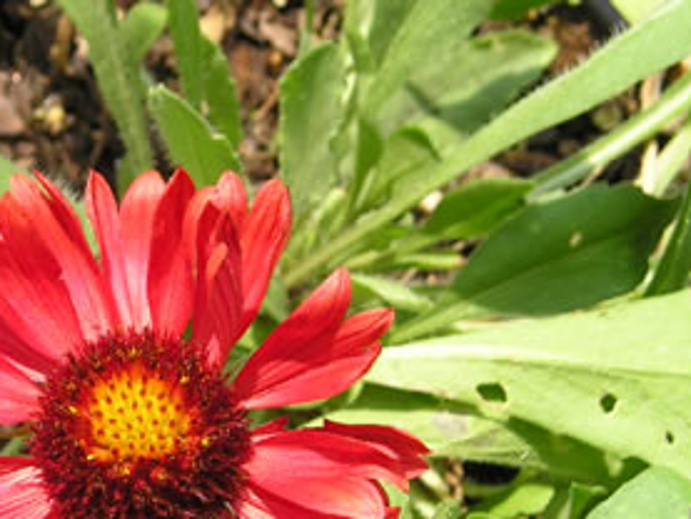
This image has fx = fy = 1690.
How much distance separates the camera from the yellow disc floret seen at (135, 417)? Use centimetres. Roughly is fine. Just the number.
24
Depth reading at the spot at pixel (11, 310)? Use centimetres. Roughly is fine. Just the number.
24
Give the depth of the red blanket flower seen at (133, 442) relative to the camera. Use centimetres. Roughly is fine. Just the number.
24
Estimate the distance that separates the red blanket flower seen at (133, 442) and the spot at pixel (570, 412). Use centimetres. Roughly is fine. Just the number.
7
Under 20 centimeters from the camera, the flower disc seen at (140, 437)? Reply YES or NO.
NO
